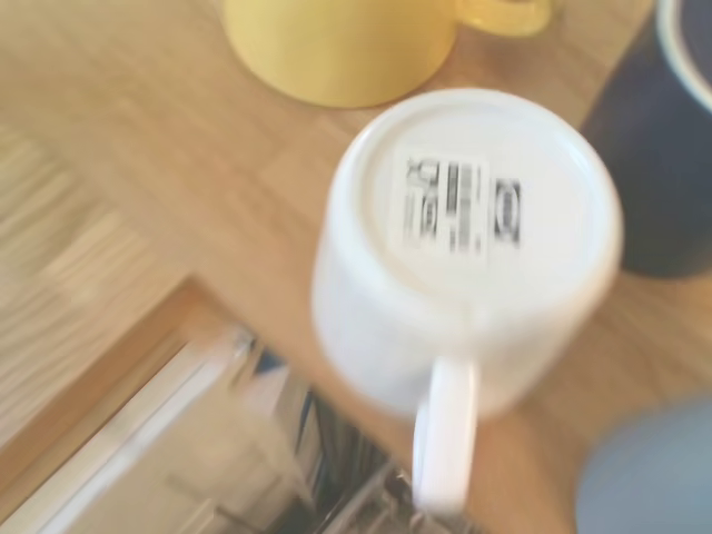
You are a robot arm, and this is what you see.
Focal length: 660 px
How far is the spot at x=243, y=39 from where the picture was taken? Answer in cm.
29.5 cm

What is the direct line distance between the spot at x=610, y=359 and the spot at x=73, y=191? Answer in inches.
9.1 in

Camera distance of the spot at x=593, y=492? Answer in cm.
23.8 cm

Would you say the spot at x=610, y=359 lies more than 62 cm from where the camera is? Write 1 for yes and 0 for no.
0

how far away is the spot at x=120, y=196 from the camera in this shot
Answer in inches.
11.1 in

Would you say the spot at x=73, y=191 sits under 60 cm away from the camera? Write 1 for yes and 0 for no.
1

